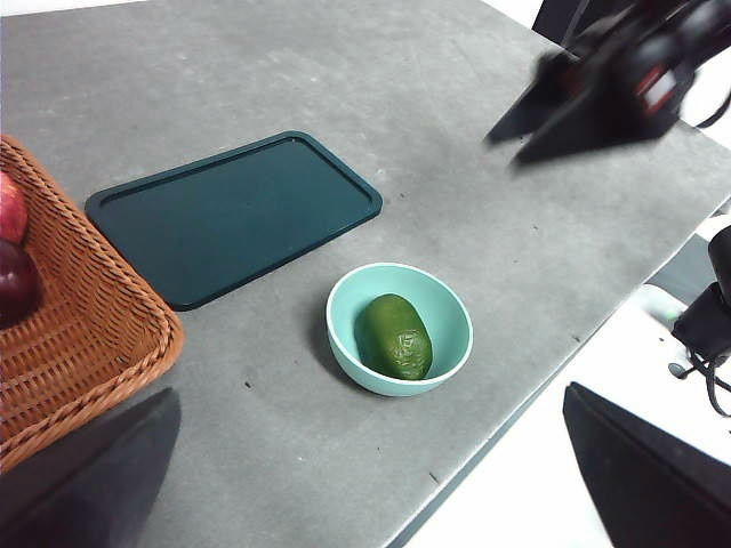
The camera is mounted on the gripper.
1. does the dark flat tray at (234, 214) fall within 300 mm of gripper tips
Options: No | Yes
No
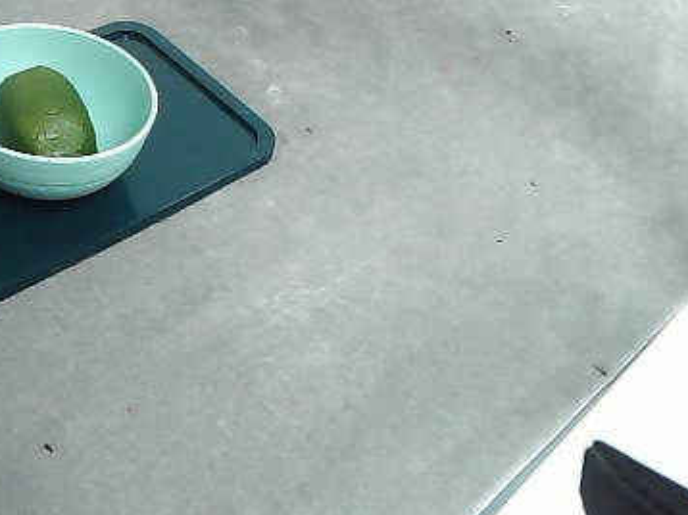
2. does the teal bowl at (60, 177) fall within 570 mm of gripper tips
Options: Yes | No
Yes
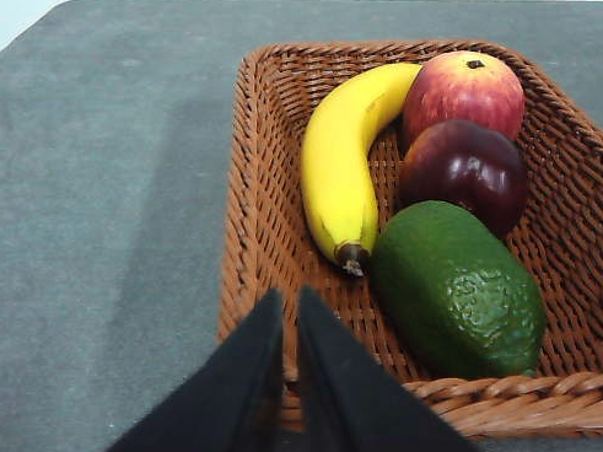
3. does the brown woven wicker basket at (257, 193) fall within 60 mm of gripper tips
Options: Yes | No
No
